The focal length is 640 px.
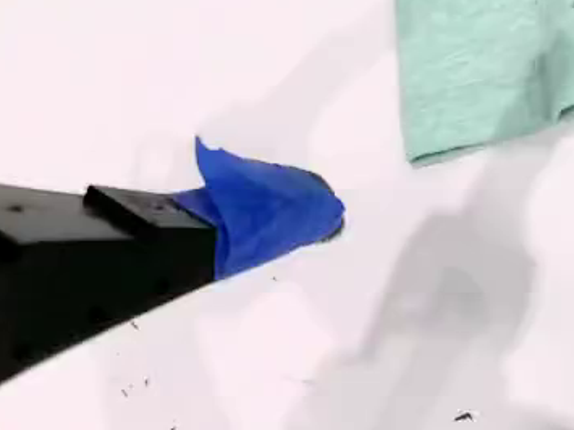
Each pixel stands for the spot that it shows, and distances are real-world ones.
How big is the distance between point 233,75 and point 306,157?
0.043m

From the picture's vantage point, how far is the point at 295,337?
186 millimetres

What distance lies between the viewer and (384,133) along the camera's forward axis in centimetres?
17.1

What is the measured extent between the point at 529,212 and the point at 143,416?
0.508 feet

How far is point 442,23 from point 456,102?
20 mm

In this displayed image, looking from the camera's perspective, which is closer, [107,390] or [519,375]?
[519,375]

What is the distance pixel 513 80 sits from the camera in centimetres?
14.4

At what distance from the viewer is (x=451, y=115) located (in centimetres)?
15.4

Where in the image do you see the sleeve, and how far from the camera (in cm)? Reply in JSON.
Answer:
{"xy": [516, 65], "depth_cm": 14.4}

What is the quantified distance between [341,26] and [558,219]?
0.085m

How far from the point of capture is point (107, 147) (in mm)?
248

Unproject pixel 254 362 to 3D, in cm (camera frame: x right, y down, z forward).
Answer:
(-1.0, 4.6, 19.7)

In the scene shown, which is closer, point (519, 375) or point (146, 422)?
point (519, 375)

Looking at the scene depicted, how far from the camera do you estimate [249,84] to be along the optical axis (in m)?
0.205

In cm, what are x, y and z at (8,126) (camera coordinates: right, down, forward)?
(-12.1, -3.8, 29.7)

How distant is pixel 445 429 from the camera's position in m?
0.151

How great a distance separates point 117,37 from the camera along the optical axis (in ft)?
0.826
